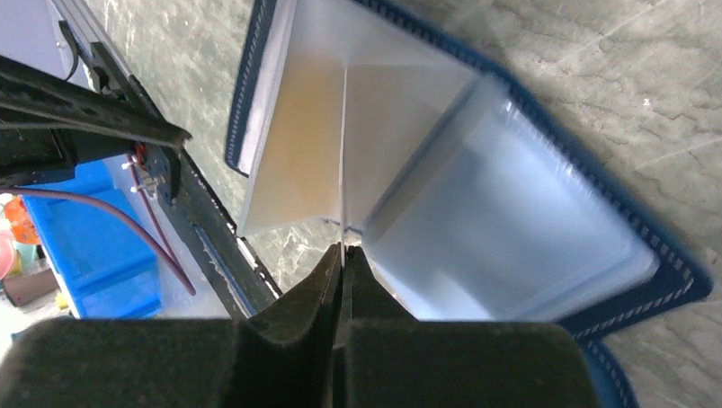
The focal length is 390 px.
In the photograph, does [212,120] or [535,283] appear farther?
[212,120]

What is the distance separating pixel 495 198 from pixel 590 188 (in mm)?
30

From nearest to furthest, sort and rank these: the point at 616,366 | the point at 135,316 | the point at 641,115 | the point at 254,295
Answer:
the point at 641,115 < the point at 616,366 < the point at 254,295 < the point at 135,316

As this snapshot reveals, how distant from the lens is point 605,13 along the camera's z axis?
0.097 metres

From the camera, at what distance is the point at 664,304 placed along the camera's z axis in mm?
106

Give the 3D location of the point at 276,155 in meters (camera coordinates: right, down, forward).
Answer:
(-0.034, -0.019, 0.158)

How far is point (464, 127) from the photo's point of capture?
13.3cm

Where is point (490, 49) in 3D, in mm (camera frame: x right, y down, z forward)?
(40, -48, 122)

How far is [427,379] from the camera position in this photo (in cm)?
3.0

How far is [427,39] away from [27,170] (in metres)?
0.372

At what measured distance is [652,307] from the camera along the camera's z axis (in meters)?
0.108

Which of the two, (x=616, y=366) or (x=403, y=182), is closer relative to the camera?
(x=616, y=366)

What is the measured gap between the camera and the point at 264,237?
0.287 metres

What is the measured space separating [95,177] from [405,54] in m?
0.610

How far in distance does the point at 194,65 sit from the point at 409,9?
19.9cm

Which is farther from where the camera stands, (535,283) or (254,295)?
(254,295)

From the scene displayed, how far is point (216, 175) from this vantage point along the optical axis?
31.7 cm

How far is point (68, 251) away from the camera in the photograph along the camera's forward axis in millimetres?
513

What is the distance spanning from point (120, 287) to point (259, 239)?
388 mm

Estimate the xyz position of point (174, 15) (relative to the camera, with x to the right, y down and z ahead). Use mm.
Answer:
(-133, -135, 277)

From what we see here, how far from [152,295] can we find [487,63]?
0.669 meters

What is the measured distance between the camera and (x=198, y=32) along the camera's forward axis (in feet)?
0.851

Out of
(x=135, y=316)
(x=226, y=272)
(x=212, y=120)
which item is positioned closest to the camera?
(x=212, y=120)
